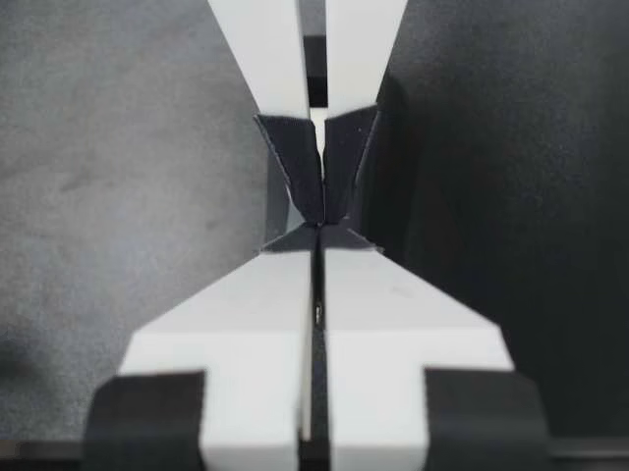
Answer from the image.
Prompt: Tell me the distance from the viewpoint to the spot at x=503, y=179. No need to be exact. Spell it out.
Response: Thirty-six centimetres

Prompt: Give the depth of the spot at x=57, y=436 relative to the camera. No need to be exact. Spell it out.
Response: Thirty-nine centimetres

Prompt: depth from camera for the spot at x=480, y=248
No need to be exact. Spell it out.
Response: Thirty-six centimetres

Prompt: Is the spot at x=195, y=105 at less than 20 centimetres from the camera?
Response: No

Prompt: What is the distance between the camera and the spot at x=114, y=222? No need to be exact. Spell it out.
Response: Forty centimetres

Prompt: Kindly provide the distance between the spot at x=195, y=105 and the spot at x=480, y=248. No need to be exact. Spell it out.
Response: Twenty centimetres

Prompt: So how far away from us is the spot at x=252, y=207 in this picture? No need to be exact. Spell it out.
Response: Thirty-nine centimetres

